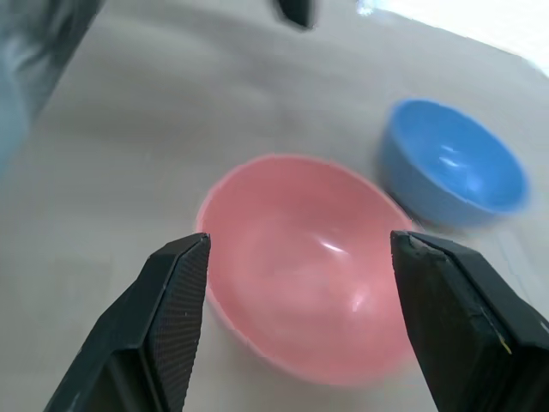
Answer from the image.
Which of these two is further from the camera: the surface at (248, 59), the surface at (192, 264)?
The surface at (248, 59).
I need to know which of the surface at (322, 235) and the surface at (412, 247) is farther from the camera.
The surface at (322, 235).
How far away from the viewer does the surface at (264, 321) sit?
7.8 inches.
Looking at this photo, what's the depth of the surface at (225, 57)?
14.4 inches.
